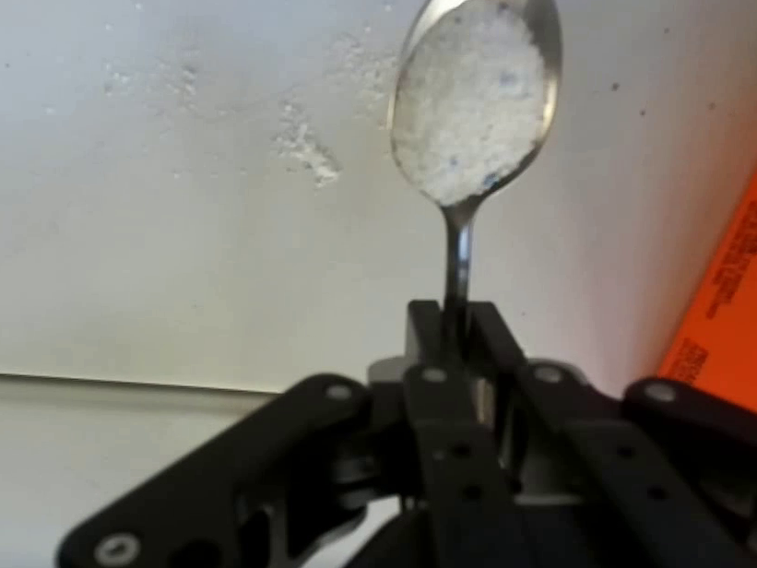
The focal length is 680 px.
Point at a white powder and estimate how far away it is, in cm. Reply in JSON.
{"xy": [467, 121], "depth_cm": 15.7}
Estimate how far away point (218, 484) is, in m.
0.096
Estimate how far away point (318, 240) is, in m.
0.217
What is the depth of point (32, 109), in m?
0.186
